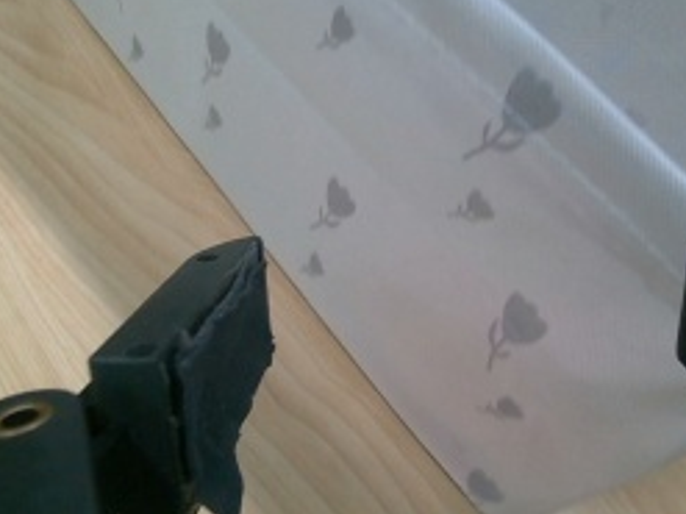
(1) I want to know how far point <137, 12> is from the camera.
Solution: Its depth is about 33.3 cm.
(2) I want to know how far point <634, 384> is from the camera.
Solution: Its depth is about 18.4 cm.
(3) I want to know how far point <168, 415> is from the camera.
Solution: Its depth is about 7.0 cm.
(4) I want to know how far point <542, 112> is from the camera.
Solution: Its depth is about 16.9 cm.
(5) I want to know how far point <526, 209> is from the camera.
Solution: Its depth is about 18.6 cm.
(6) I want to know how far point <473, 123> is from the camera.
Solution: Its depth is about 18.7 cm.
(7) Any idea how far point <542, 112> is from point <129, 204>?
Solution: ~23.6 cm
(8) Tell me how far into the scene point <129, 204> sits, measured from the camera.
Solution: 33.4 cm.
